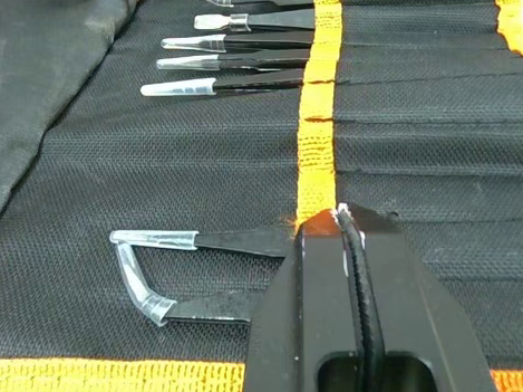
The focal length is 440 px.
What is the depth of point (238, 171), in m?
0.13
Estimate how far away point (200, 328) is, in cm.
10.0
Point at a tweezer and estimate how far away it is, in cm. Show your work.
Pixel: (293, 38)
Edges: (162, 46), (312, 39)
Apparent size = √((312 − 162)² + (46 − 39)²) = 150 px
Actual size ≈ 6.0 cm
Distance = focal length × actual size ÷ apparent size = 440 × 6.0 ÷ 150 = 17.6 cm
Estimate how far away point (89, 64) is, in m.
0.17
